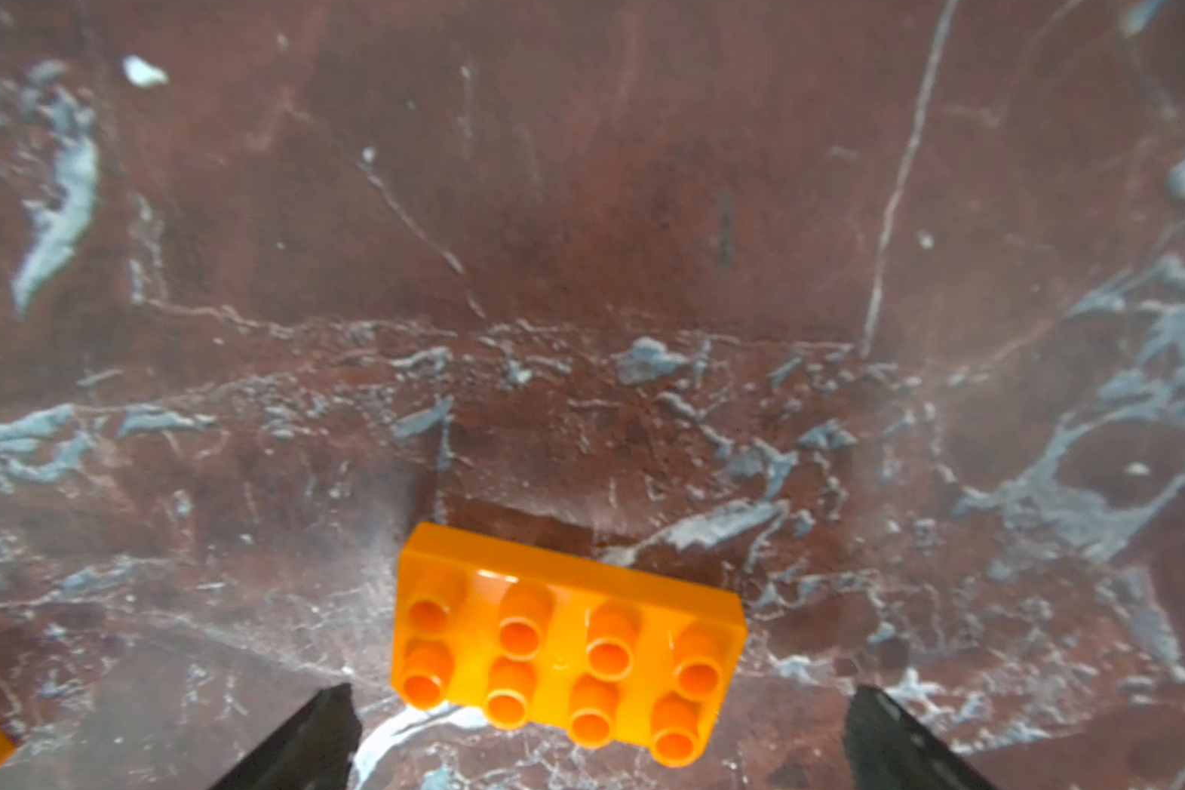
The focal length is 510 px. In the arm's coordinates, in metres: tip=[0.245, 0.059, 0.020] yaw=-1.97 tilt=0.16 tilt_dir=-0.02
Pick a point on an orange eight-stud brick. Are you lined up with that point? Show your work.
Orange eight-stud brick: pixel (566, 637)
Going straight down, the gripper lands at: (600, 712)
Error right in the image ≈ -0.006 m
Error up in the image ≈ 0.015 m
Image right, in the arm's axes = (cos(yaw), sin(yaw)) = (cos(-1.97), sin(-1.97)) = (-0.389, -0.921)
Image up, in the arm's axes = (-sin(yaw), cos(yaw)) = (0.921, -0.389)
Move = error right * image right + error up * image up = -0.006 * (-0.389, -0.921) + 0.015 * (0.921, -0.389) = (0.016, 0.000) m
Goal = tip + move = (0.245, 0.059) + (0.016, 0.000) = (0.261, 0.059) m
Distance to move = sqrt(0.016^2 + 0.000^2) = 0.016 m
Lined up (within 0.02 m)? 0.016 < 0.02, so yes
